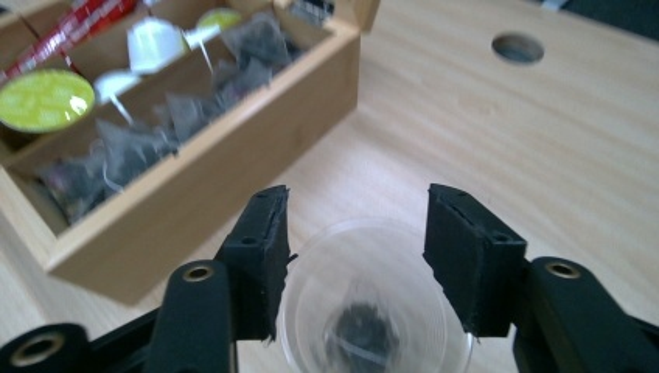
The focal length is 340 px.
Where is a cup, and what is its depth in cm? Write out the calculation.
Position in the image: (156, 42)
Endpoints: (130, 59), (176, 27)
Size in the image = sqrt((176 - 130)^2 + (59 - 27)^2) = 56 px
True size: about 4.2 cm
Depth = focal length * true size / size in the image = 340 * 4.2 / 56 = 25.5 cm
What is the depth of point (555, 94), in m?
0.302
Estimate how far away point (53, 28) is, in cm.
27.3
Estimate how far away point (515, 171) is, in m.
0.260
